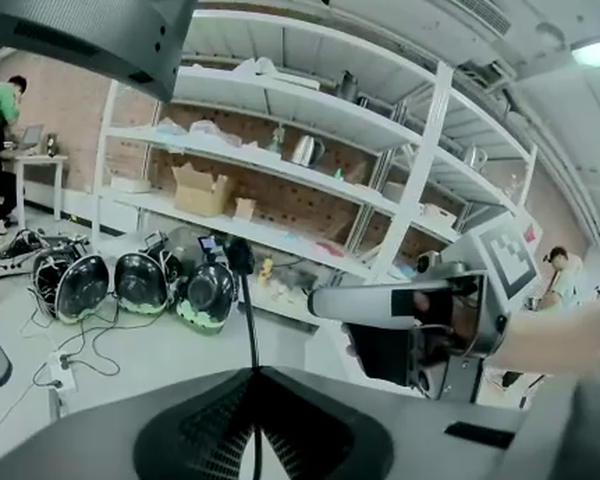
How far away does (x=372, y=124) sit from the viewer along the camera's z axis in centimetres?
114.8

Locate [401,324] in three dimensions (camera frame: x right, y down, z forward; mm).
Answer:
(76, 59, 143)

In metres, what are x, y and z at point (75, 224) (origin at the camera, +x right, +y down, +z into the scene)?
(-2.452, -0.266, 1.524)

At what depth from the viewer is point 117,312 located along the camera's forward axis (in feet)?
2.828

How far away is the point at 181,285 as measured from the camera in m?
1.089

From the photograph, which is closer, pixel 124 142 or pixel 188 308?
pixel 188 308

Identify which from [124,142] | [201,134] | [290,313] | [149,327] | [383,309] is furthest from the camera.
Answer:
[124,142]

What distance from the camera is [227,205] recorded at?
1393 millimetres

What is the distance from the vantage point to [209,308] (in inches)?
38.92

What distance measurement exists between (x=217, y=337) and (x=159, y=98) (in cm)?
116.2

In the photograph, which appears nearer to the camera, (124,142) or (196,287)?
(196,287)

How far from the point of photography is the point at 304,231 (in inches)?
74.21

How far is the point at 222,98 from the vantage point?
52.95 inches

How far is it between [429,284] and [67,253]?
4.455ft

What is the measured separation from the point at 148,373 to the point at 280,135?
1632mm

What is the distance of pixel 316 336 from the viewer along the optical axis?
1.147 m

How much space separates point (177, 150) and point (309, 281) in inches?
54.38
